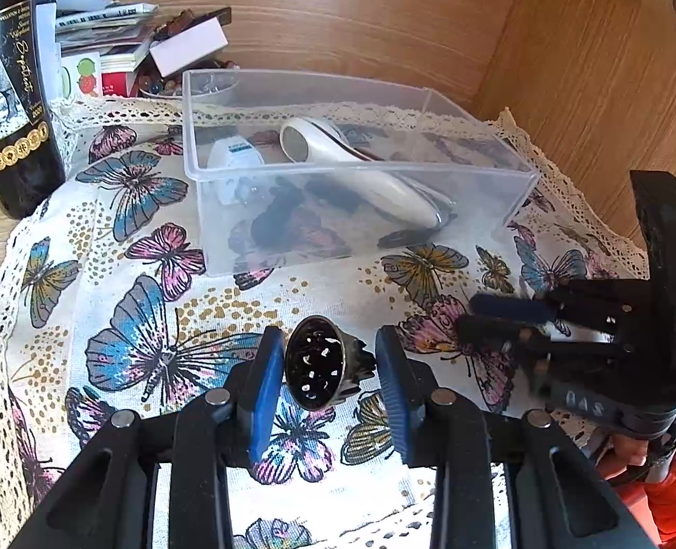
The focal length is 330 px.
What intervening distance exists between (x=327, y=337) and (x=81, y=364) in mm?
117

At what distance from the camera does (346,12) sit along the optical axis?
303 mm

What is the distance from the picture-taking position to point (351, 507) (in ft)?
0.37

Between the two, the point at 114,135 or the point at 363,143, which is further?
the point at 363,143

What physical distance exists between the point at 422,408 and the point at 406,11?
1.508 ft

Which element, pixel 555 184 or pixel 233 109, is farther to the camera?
pixel 555 184

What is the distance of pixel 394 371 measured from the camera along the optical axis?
9.3 cm

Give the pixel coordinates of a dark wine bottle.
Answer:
[10,88]

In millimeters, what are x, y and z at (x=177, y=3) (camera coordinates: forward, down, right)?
(223, -287, -172)

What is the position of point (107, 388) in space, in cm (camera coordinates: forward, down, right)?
(11.5, 5.4, -10.5)

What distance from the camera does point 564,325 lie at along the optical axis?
0.22 m

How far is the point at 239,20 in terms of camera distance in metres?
0.27

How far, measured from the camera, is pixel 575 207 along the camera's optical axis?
0.35m

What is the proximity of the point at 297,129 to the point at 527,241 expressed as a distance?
240 millimetres

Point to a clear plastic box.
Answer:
[515,198]

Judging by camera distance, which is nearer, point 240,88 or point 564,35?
point 240,88

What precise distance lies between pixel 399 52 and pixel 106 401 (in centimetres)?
49.0

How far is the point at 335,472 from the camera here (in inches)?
4.89

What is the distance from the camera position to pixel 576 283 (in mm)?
175
